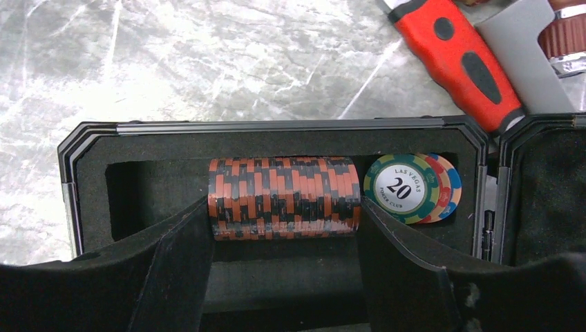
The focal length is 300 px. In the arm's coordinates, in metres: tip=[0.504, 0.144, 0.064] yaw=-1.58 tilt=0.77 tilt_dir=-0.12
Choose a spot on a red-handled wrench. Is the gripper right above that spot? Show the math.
Red-handled wrench: at (444, 41)
Going straight down, the gripper lands at: (286, 202)
Offset right in the image ≈ 0.099 m
Offset up in the image ≈ 0.091 m
Image right, in the arm's axes = (cos(yaw), sin(yaw)) = (cos(-1.58), sin(-1.58)) = (-0.009, -1.000)
Image up, in the arm's axes = (-sin(yaw), cos(yaw)) = (1.000, -0.009)
Move = offset right × image right + offset up × image up = 0.099 × (-0.009, -1.000) + 0.091 × (1.000, -0.009) = (0.090, -0.100) m
New position = tip + move = (0.504, 0.144) + (0.090, -0.100) = (0.594, 0.044) m
Length of the move = √(0.090² + (-0.100)²) = 0.135 m
Lined up (within 0.02 m)? 0.135 ≥ 0.02, so no
